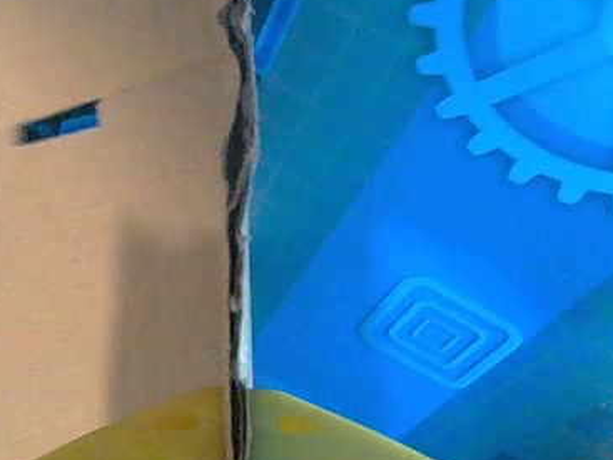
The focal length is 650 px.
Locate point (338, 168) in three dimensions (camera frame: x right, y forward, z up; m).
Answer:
(0.024, 0.522, 0.050)

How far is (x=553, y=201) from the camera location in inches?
19.20

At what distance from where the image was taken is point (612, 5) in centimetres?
38.8

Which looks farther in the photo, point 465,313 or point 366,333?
point 366,333

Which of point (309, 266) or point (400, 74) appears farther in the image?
point (309, 266)

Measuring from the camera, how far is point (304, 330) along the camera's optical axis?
665 millimetres

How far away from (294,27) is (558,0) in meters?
0.166

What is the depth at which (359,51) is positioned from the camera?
45.0cm

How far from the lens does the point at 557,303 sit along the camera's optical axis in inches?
21.63

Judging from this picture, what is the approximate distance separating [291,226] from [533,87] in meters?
0.233

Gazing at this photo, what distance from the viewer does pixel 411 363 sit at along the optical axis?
2.131ft

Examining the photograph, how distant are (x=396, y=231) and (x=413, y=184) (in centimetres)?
5.1

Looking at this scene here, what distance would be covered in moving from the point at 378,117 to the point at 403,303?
0.191 meters

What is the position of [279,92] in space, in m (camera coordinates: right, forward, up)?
(-0.021, 0.489, 0.104)

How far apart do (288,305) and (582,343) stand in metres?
0.257

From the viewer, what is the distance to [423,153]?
0.490 m

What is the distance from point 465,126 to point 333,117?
9.5 cm

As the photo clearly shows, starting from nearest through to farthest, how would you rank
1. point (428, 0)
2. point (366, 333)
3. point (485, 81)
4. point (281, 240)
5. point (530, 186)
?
point (428, 0)
point (485, 81)
point (530, 186)
point (281, 240)
point (366, 333)

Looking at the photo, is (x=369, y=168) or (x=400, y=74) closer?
(x=400, y=74)

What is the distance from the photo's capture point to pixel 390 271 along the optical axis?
580 mm

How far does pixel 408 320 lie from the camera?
612 mm

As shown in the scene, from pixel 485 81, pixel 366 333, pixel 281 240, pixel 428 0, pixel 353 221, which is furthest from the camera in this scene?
pixel 366 333

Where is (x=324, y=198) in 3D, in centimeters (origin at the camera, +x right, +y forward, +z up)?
(1.4, 54.7, 2.7)
